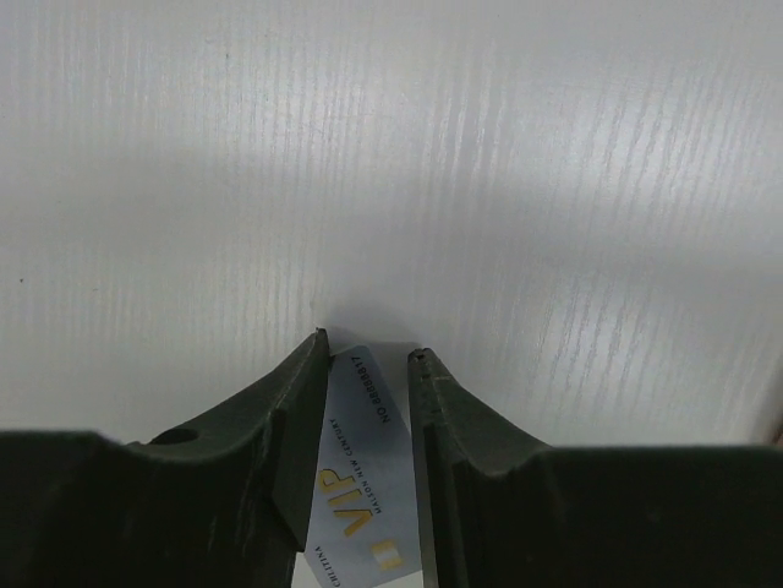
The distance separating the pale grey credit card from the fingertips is 6.6 cm.
